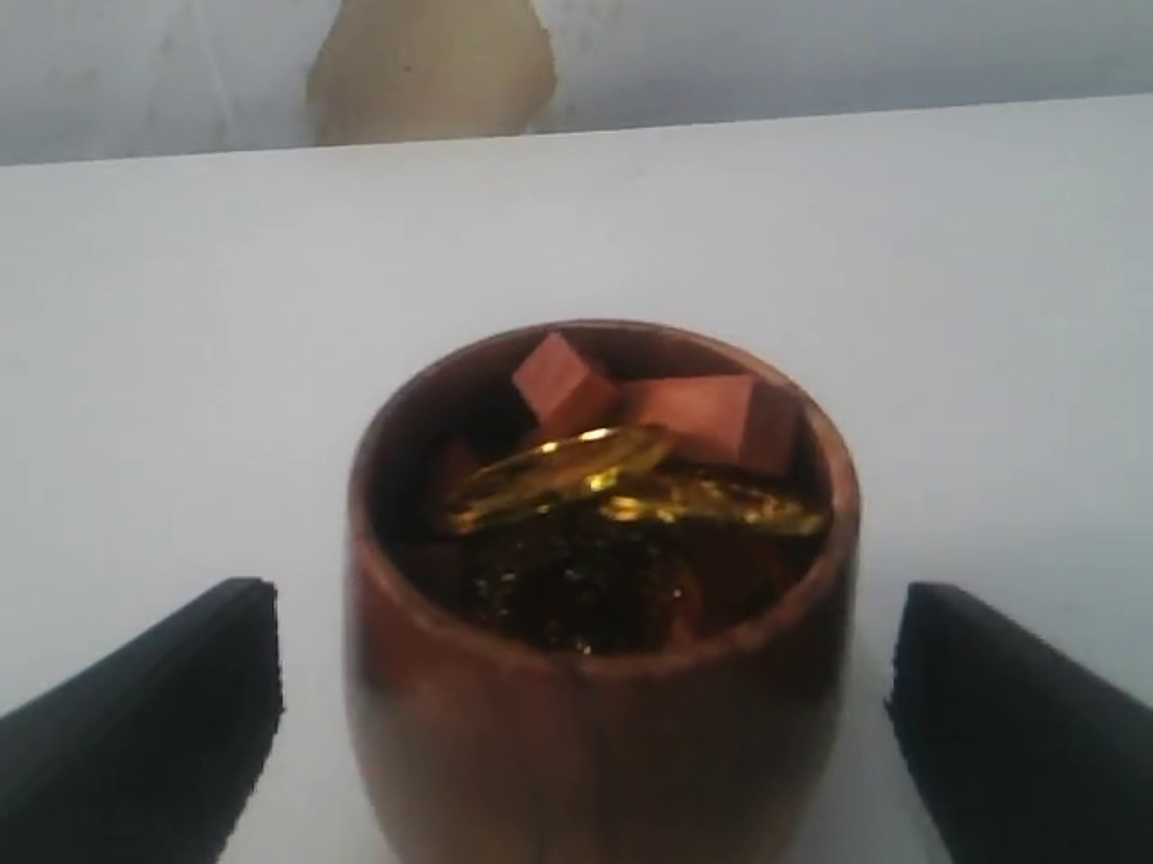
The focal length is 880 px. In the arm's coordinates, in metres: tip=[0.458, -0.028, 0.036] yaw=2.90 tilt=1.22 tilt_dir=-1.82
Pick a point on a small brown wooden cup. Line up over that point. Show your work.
Small brown wooden cup: pixel (604, 722)
Spot straight below the gripper: (572, 819)
Gap right in the picture ≈ 0.001 m
Gap up in the picture ≈ -0.020 m, after correcting for the viewing angle (in raw pixels, the point is above the landing spot)
Picture right, in the arm's axes = (cos(yaw), sin(yaw)) = (cos(2.90), sin(2.90)) = (-0.971, 0.239)
Picture up, in the arm's axes = (-sin(yaw), cos(yaw)) = (-0.239, -0.971)
Move = gap right · picture right + gap up · picture up = 0.001 · (-0.971, 0.239) + (-0.020) · (-0.239, -0.971) = (0.004, 0.020) m
Target = tip + move = (0.458, -0.028) + (0.004, 0.020) = (0.462, -0.008) m
Length of the move = √(0.004² + 0.020²) = 0.02040 m
Lined up already (within 0.02 m)? 0.02040 ≥ 0.02, so no
